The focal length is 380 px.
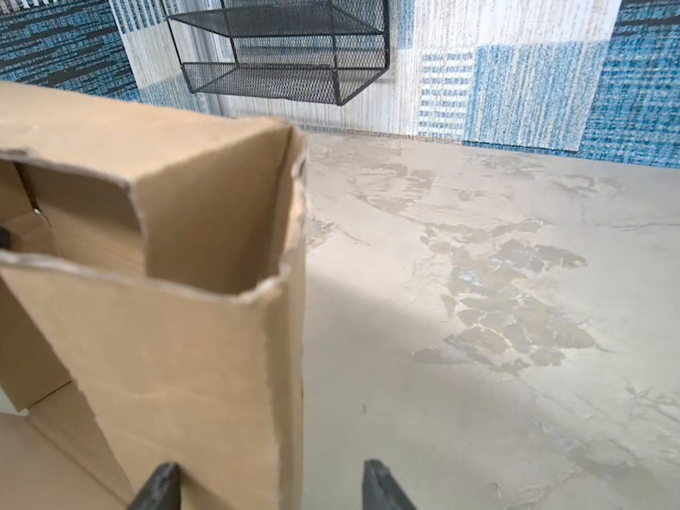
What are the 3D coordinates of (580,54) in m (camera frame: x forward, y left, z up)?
(0.482, -0.253, 0.203)

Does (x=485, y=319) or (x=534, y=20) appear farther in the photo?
(x=534, y=20)

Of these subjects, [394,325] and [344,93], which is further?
[344,93]

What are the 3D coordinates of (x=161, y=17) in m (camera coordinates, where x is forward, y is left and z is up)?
(0.669, 0.330, 0.408)

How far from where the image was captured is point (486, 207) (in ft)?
1.396

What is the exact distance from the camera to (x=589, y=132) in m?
0.511

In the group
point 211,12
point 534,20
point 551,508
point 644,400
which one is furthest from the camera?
point 211,12

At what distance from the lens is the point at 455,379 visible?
26.7cm

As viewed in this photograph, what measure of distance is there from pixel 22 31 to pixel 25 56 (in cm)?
3.1

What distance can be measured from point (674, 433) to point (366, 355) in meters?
0.164

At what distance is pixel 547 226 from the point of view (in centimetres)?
39.2

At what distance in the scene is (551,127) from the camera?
0.527m

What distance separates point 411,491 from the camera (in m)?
0.212

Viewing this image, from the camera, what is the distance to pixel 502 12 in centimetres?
49.7

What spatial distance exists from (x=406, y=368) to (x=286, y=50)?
0.565 meters

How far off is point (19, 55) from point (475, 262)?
2.185ft

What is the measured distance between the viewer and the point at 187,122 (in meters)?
0.093

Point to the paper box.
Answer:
[202,216]
